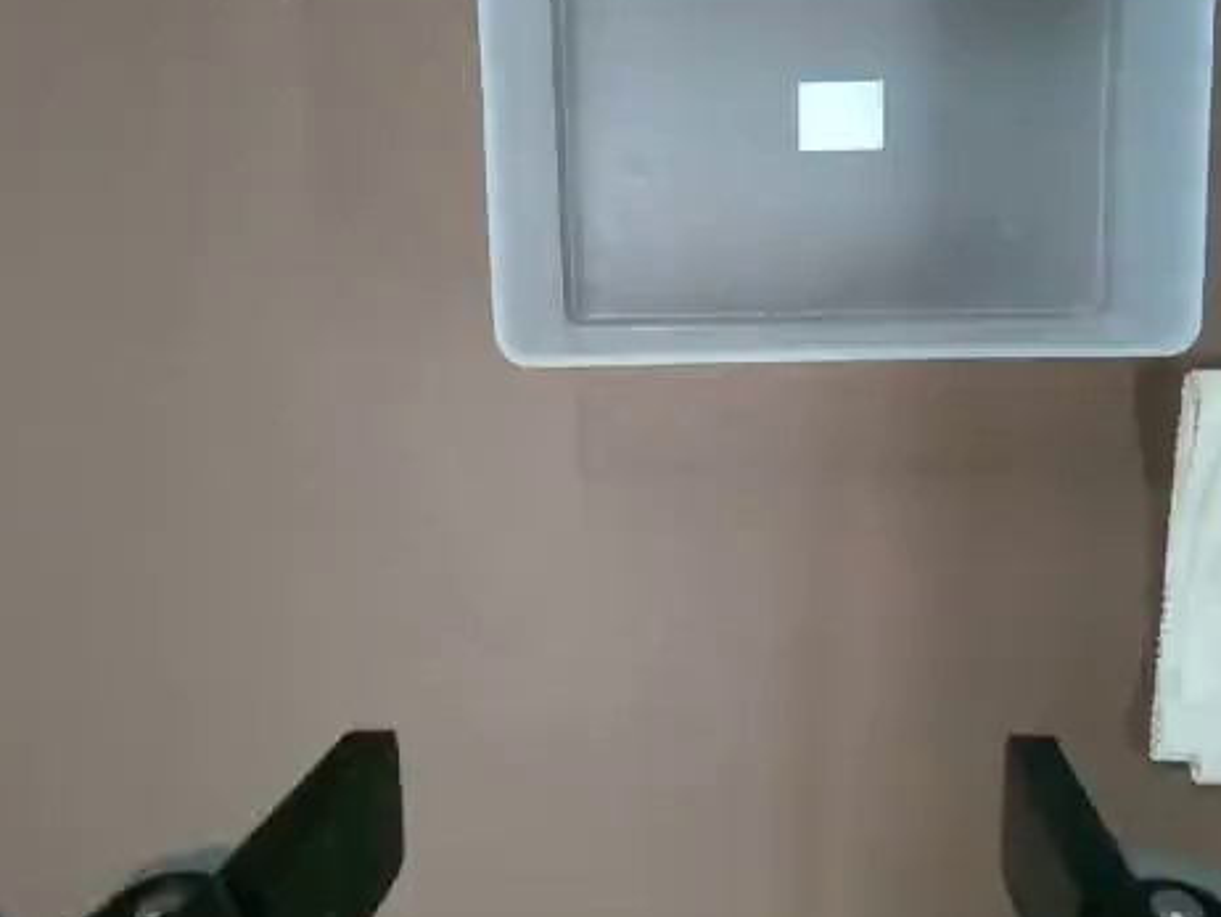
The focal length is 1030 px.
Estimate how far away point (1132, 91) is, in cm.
53.0
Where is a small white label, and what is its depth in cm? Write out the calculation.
Position in the image: (839, 112)
Edge pixels: (800, 117), (884, 114)
Size in the image = √((884 - 800)² + (117 - 114)²) = 84 px
Actual size ≈ 4.6 cm
Depth = focal length × actual size / size in the image = 1030 × 4.6 / 84 = 56.4 cm
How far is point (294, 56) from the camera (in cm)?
55.0
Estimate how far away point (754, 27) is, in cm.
54.7
